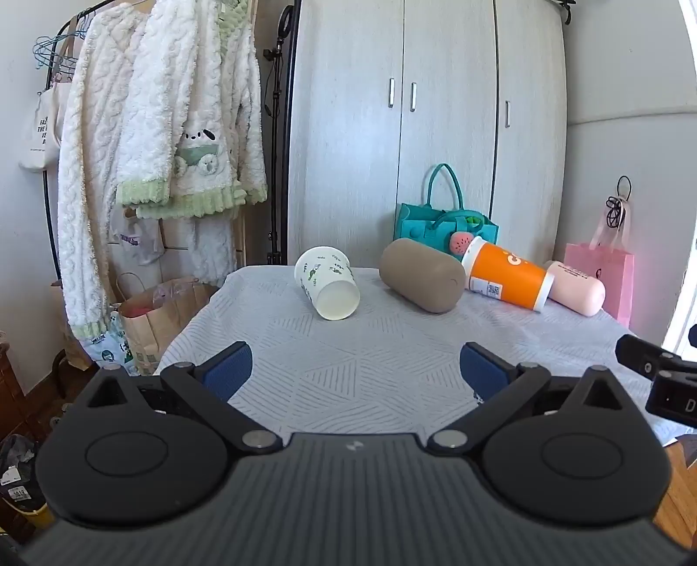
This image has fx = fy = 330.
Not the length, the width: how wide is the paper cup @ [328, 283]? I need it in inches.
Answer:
around 2.3 in
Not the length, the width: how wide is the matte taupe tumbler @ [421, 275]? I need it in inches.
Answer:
around 2.9 in
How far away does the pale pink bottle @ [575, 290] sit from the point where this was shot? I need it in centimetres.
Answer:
around 40.8 cm
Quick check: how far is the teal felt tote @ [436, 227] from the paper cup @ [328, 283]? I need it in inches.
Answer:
around 22.5 in
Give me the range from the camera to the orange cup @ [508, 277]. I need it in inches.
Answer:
around 16.5 in
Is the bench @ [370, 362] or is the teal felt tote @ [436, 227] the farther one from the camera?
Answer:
the teal felt tote
